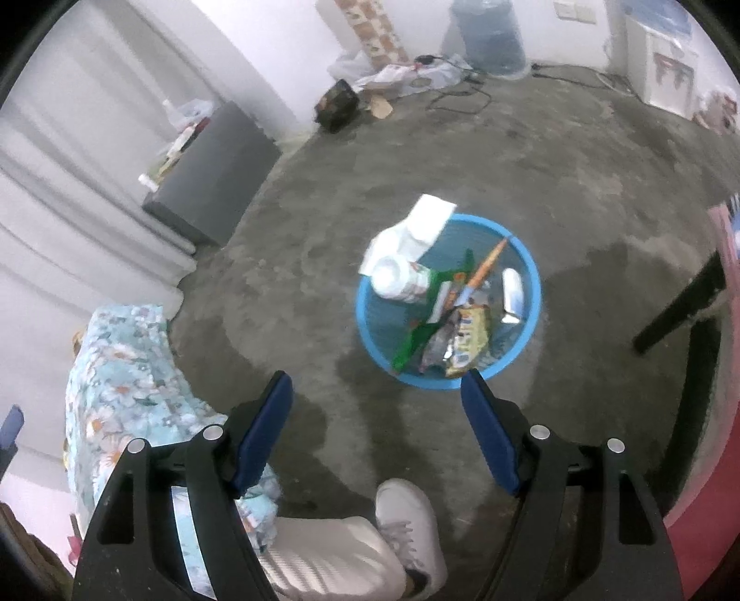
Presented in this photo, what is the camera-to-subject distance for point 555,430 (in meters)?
0.412

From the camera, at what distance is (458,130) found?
77.6cm

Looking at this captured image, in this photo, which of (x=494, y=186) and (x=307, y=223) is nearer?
(x=494, y=186)

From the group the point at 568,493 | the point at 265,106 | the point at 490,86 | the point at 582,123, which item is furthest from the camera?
the point at 265,106

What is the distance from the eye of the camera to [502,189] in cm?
63.5

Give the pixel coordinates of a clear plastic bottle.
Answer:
(400, 278)

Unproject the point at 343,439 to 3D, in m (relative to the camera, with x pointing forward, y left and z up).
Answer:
(0.571, 0.072, -0.296)

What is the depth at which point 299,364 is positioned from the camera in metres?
0.690

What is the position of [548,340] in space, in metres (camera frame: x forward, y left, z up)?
(0.478, -0.330, -0.070)

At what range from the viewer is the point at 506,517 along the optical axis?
1.252 ft

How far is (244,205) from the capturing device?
43.95 inches

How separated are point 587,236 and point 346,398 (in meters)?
0.656

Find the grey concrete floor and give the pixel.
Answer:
(532, 153)

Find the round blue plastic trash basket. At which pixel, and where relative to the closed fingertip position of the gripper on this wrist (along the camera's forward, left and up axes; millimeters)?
(532,281), offset (198, -197, 65)

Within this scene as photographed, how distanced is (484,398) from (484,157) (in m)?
0.794

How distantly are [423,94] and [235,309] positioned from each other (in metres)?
1.113

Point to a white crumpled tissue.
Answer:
(428,221)

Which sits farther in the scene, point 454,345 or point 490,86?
point 490,86

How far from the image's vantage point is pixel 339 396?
0.614 metres

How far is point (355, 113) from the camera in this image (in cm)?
105.4

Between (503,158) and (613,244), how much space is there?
1.248ft
